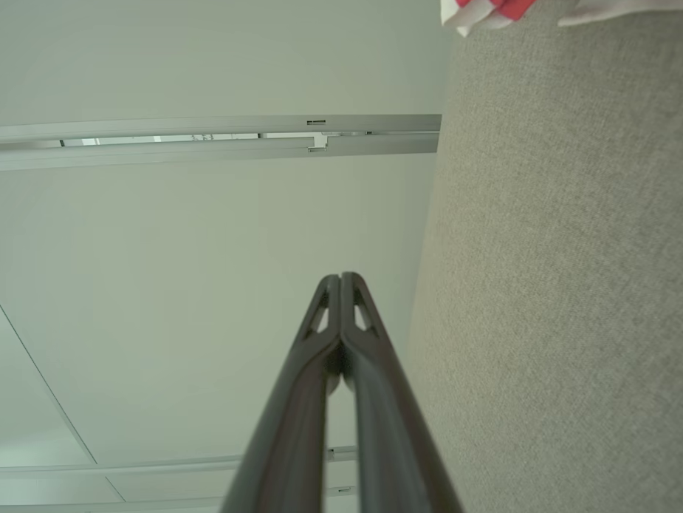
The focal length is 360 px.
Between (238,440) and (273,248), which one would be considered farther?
(238,440)

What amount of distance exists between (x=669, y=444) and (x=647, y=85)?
13.2cm

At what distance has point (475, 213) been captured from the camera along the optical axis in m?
0.28

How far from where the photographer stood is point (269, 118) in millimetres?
667

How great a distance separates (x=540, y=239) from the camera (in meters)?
0.20

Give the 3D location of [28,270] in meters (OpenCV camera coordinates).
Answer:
(-0.680, 0.032, 0.751)

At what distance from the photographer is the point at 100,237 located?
0.73m

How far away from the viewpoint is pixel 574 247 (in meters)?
0.17

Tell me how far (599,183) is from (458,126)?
0.17 m

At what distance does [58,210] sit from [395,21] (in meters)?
0.73

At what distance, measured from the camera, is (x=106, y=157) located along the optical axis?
0.66 meters

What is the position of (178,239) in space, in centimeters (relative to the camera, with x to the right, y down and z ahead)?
(-34.1, -3.6, 75.2)

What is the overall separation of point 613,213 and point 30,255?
3.179 feet

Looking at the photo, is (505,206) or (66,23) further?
(66,23)

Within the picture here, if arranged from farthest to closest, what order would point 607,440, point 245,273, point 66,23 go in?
point 245,273, point 66,23, point 607,440

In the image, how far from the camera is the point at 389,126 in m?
0.69

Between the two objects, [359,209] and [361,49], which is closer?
[361,49]

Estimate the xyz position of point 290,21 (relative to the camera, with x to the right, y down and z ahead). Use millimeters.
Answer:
(-84, -390, 596)

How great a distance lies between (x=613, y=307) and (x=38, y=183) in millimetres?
882

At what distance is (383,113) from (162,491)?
1.29m

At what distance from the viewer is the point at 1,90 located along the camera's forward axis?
0.59m

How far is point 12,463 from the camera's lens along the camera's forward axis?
1.03m

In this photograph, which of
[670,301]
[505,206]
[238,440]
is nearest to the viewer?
[670,301]
